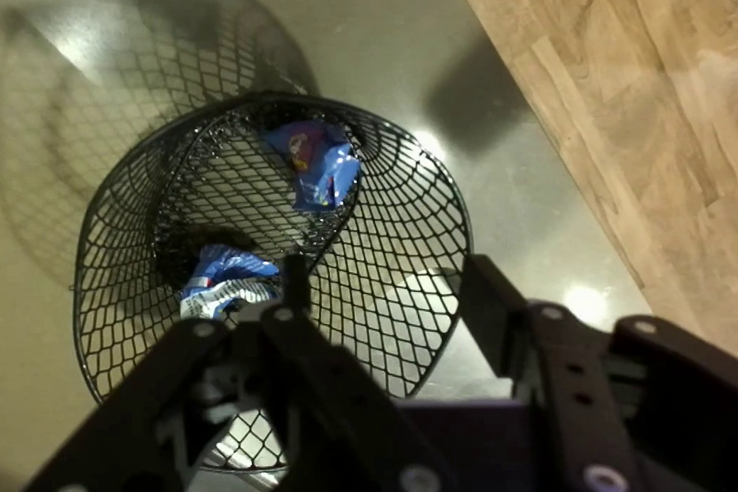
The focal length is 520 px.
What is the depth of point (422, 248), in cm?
34.3
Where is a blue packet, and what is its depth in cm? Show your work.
Location: (311, 145)
Opposite edges: (299, 121), (336, 206)
Span in pixels = sqrt((336 - 299)^2 + (206 - 121)^2) = 93 px
True span: about 5.2 cm
Distance from the camera = focal length * true span / span in pixels = 520 * 5.2 / 93 = 29.1 cm
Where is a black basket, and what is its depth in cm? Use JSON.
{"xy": [197, 191], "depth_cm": 30.7}
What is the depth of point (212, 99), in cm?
28.5
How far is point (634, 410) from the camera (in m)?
0.117
